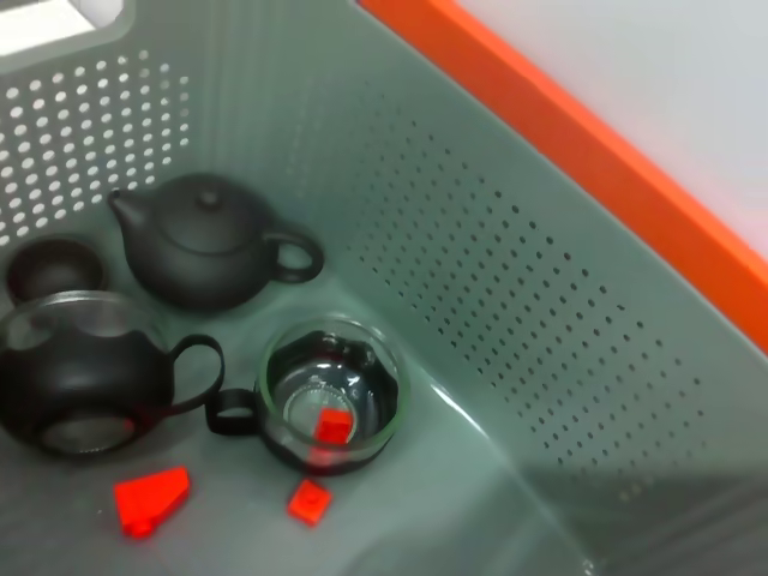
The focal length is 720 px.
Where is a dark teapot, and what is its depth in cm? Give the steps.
Position in the image: (201, 239)
Endpoints: (204, 176), (232, 306)
Apparent size = sqrt((232 - 204)**2 + (306 - 176)**2) = 133 px
Real size ~ 7.3 cm
Depth = focal length * real size / apparent size = 720 * 7.3 / 133 = 39.5 cm
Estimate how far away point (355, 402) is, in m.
0.384
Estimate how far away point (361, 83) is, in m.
0.331
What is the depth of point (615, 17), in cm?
26.4
